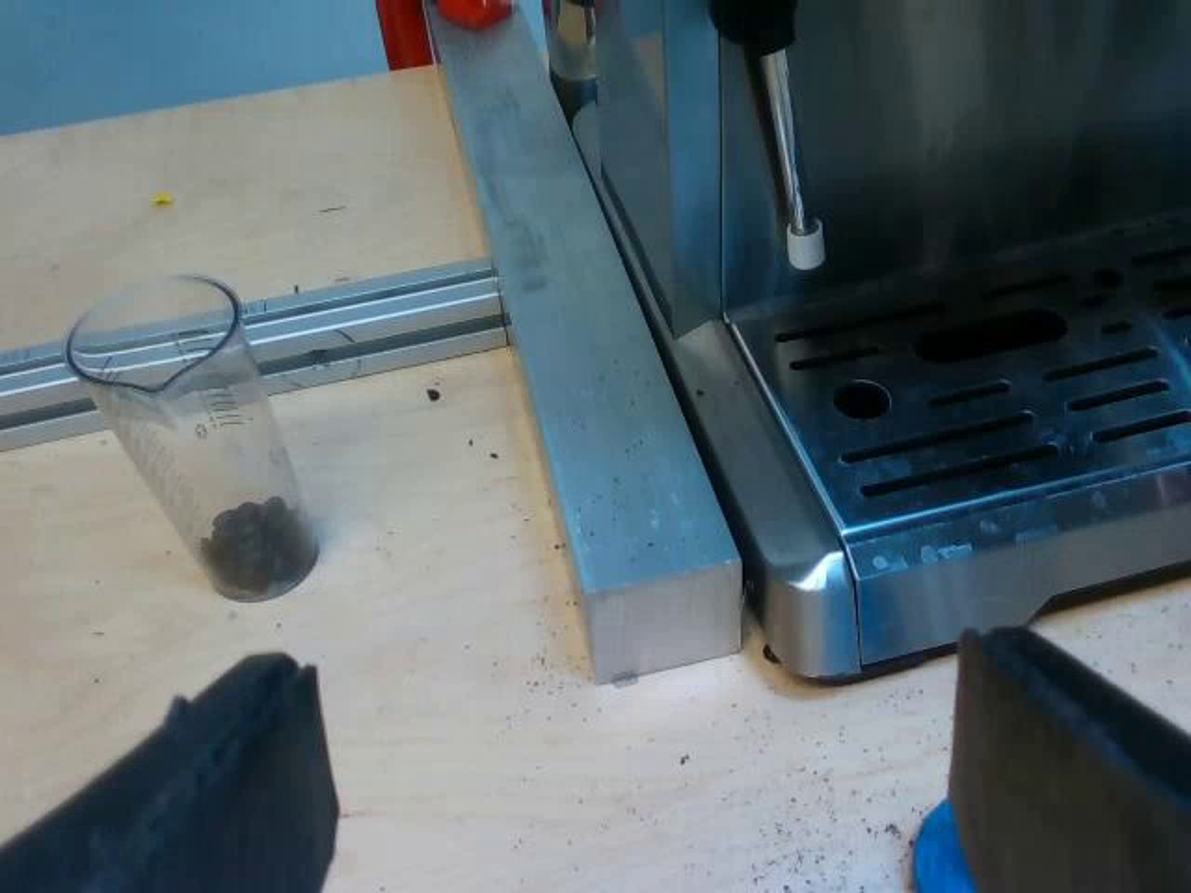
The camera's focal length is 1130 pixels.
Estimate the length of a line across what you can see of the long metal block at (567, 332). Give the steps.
Real span ≈ 5.1 cm
Edge pixels: (513, 346), (642, 313)
Span in the image = sqrt((642 - 513)^2 + (346 - 313)^2) = 133 px
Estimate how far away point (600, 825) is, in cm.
34.6
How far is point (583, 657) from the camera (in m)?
0.388
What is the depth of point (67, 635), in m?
0.410
